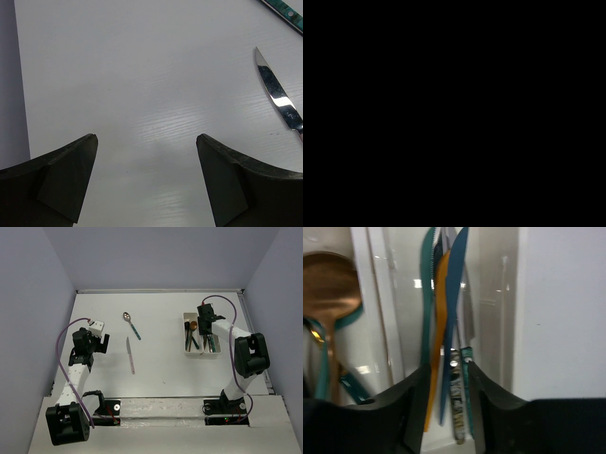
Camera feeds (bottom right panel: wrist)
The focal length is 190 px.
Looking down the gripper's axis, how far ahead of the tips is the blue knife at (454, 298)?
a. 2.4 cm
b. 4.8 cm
b

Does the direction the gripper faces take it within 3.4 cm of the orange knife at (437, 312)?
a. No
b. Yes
b

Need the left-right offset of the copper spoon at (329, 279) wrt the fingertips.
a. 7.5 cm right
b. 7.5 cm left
b

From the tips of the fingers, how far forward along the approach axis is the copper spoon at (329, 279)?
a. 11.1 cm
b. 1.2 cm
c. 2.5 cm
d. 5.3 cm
c

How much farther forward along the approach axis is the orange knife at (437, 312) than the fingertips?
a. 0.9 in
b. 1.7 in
b

